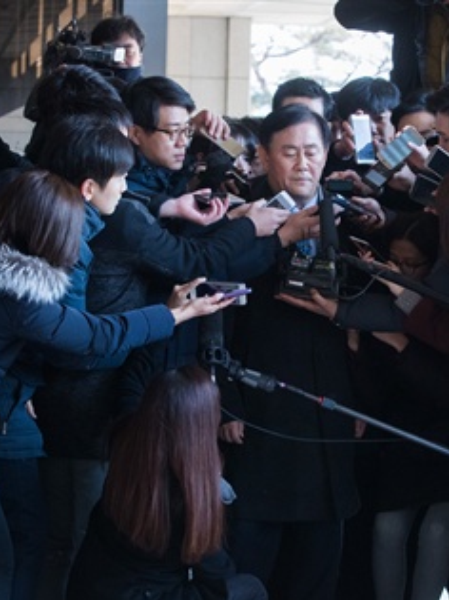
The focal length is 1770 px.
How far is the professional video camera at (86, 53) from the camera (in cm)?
569.1
